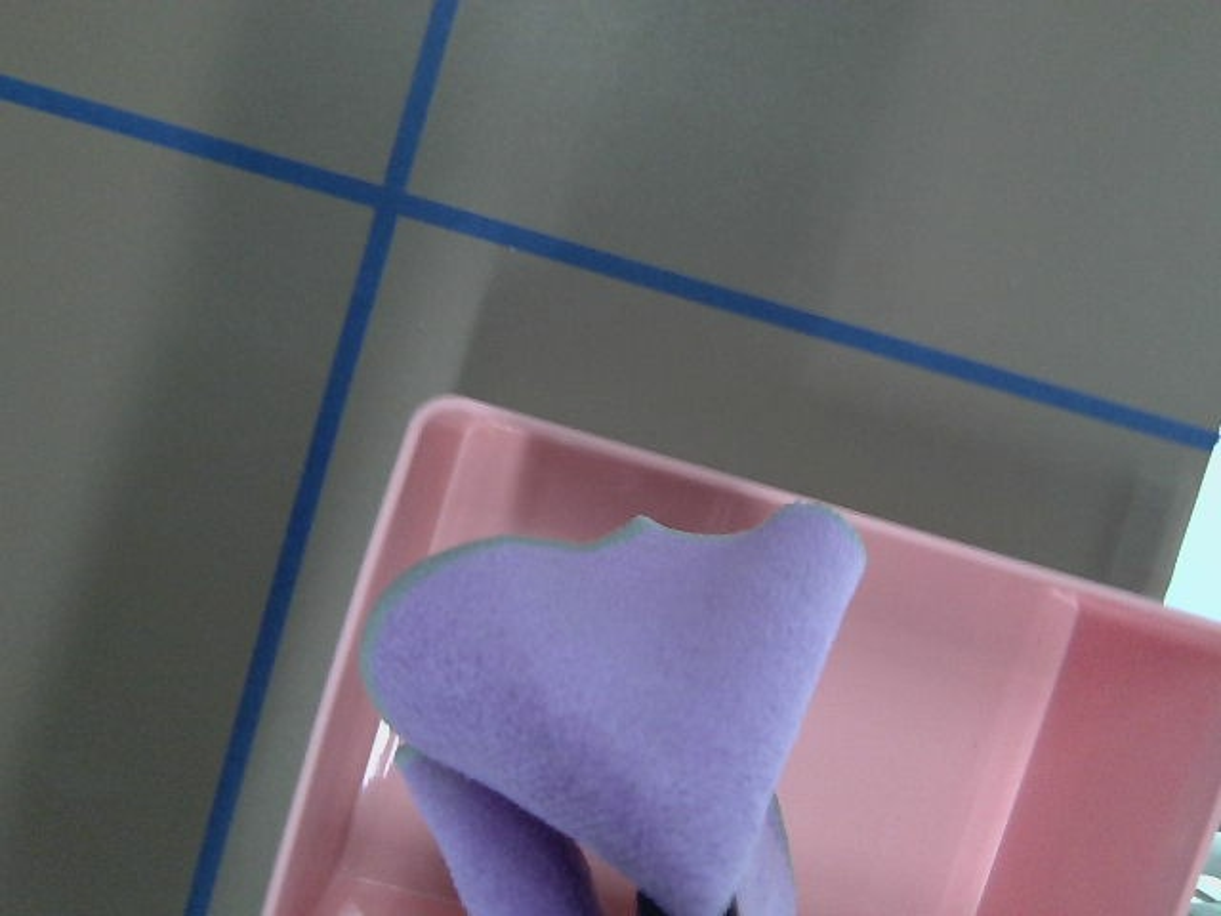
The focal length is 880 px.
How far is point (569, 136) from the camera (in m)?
0.391
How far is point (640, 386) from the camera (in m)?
0.402
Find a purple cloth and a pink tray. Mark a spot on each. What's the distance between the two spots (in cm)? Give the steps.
Purple cloth: pixel (628, 689), depth ≈ 16.9 cm
Pink tray: pixel (956, 647), depth ≈ 41.8 cm
Offset across the image ≈ 16.6 cm
Depth offset = 41.8 − 16.9 = 24.9 cm
Distance = √(offset across the image² + depth offset²) = √(16.6² + 24.9²) = 29.9 cm
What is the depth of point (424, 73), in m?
0.384
